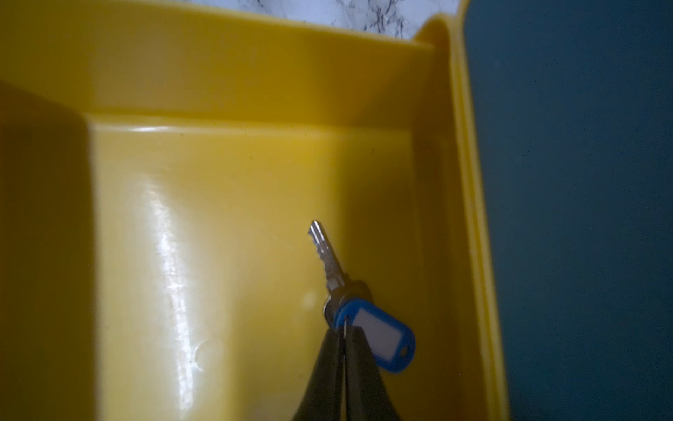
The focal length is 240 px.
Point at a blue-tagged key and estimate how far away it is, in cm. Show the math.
Position in the image: (349, 306)
Edges: (327, 322), (367, 287)
Size in the image = sqrt((367 - 327)^2 + (322 - 287)^2) = 53 px
Real size ≈ 2.5 cm
Distance = focal length * real size / size in the image = 240 * 2.5 / 53 = 11.3 cm
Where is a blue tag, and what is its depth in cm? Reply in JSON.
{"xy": [391, 338], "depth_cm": 11.6}
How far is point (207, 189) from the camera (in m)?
0.10
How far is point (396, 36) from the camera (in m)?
0.14
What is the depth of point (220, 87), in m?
0.08
